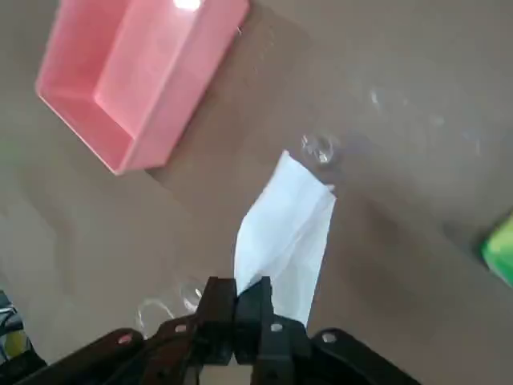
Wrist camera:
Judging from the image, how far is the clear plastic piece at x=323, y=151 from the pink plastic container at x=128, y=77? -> 0.387 m
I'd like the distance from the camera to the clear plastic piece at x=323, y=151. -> 0.428 m
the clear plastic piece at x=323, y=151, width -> 0.054 m
